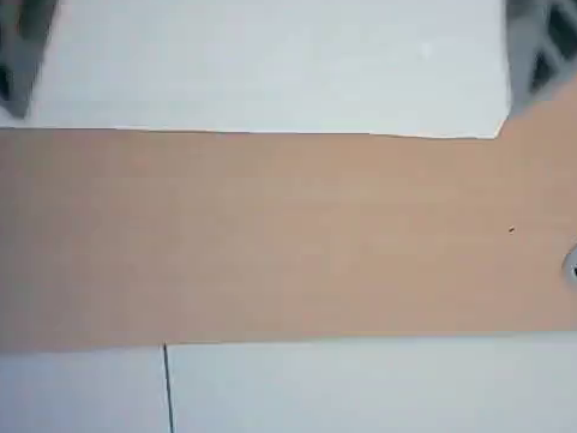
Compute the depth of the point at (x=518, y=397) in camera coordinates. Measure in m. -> About 0.310 m.
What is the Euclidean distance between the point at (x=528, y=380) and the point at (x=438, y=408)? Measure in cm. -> About 5.3 cm.
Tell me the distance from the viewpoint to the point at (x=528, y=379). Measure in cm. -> About 30.8 cm.
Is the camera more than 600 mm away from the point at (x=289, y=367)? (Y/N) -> N.
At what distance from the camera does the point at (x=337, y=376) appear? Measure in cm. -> About 31.0 cm.
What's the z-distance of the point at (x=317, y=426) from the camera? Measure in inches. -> About 12.6 in.
